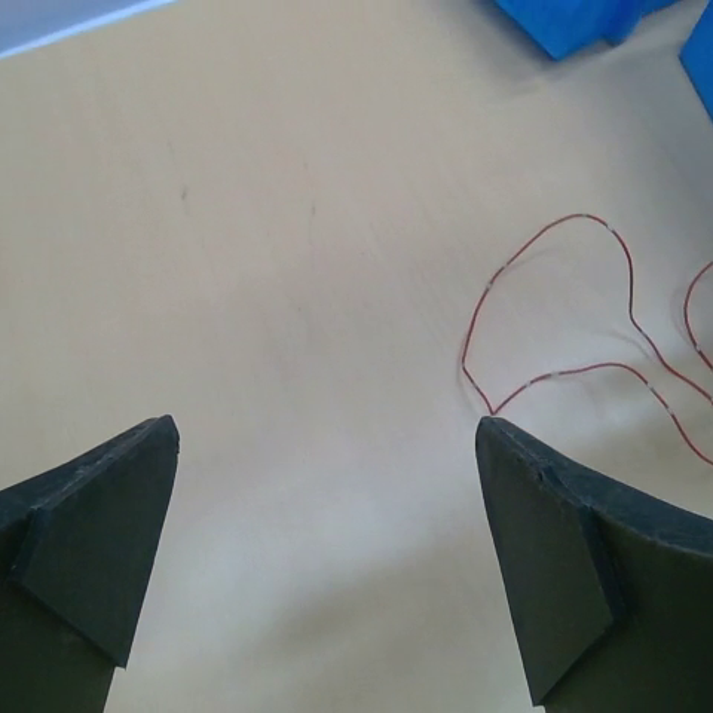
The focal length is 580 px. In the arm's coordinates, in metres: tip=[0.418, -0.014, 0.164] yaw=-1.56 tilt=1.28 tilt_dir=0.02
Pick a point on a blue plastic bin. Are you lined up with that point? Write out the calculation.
Blue plastic bin: at (563, 25)
Spot straight below the gripper: (350, 511)
Error right in the image ≈ 0.131 m
Error up in the image ≈ 0.271 m
Image right, in the arm's axes = (cos(yaw), sin(yaw)) = (cos(-1.56), sin(-1.56)) = (0.011, -1.000)
Image up, in the arm's axes = (-sin(yaw), cos(yaw)) = (1.000, 0.011)
Move = error right × image right + error up × image up = 0.131 × (0.011, -1.000) + 0.271 × (1.000, 0.011) = (0.272, -0.128) m
Target = tip + move = (0.418, -0.014) + (0.272, -0.128) = (0.690, -0.142) m
Length of the move = √(0.272² + (-0.128)²) = 0.301 m
Lined up (within 0.02 m)? 0.301 ≥ 0.02, so no
